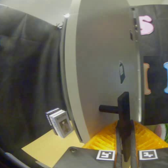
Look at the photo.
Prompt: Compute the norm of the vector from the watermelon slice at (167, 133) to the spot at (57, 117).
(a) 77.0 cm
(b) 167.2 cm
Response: a

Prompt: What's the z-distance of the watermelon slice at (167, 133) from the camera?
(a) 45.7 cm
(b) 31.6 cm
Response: a

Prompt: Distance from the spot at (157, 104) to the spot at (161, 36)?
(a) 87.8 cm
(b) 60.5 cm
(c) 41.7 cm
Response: b

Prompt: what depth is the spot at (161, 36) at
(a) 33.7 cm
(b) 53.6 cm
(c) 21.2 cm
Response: b

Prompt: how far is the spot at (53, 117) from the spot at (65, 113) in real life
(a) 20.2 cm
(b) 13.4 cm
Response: b

